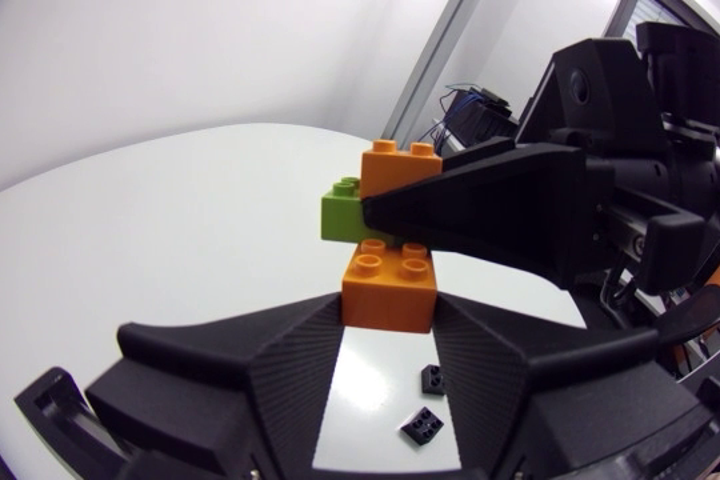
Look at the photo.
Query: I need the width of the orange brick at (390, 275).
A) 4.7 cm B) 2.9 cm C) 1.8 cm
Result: B)
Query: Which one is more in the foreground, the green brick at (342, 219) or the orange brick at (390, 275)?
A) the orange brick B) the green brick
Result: A)
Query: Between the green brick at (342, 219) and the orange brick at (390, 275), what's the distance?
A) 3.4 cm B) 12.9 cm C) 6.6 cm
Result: A)
